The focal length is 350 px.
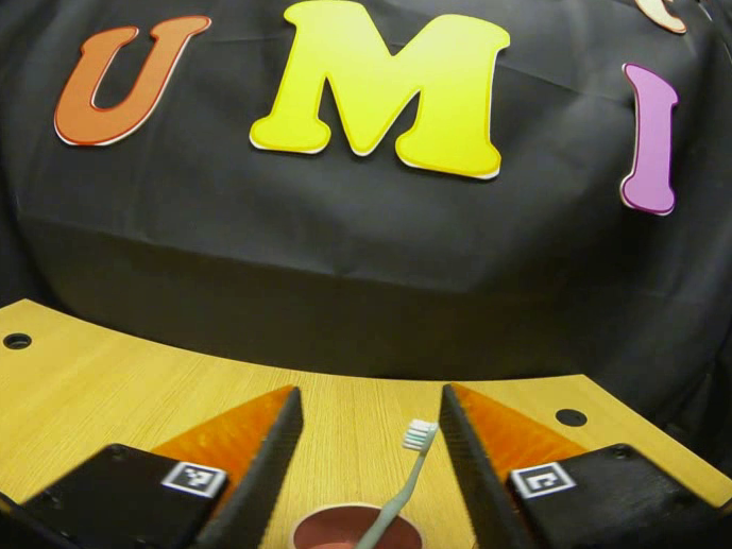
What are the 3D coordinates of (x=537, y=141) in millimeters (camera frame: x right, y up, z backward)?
(252, 220, -420)

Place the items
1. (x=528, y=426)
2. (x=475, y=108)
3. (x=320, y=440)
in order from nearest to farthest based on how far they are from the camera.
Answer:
(x=528, y=426), (x=320, y=440), (x=475, y=108)

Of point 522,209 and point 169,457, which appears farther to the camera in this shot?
point 522,209

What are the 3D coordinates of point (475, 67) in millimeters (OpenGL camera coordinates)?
(157, 340, -389)

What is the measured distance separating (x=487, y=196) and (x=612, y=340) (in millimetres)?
384

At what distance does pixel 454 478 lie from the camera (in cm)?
26.5

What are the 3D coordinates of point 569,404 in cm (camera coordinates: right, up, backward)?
(29.7, -22.4, -40.3)

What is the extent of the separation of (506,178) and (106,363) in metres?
0.611

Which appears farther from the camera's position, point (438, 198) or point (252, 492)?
point (438, 198)

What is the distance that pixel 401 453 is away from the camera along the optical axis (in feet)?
0.985

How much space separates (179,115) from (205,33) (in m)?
0.169

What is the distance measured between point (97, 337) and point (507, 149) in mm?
670

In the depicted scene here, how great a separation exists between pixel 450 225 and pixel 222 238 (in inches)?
11.91

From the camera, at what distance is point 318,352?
0.450 m

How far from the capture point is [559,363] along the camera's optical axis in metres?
0.494

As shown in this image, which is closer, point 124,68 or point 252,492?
point 252,492

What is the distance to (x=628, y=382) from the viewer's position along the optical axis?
0.496m

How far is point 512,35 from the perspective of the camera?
37.4 cm

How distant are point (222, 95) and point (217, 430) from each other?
18.30 inches

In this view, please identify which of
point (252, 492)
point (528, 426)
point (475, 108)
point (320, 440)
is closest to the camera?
point (252, 492)

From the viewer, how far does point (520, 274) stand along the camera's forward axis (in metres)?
0.460

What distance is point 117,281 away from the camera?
1.312ft

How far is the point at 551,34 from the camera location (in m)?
0.371
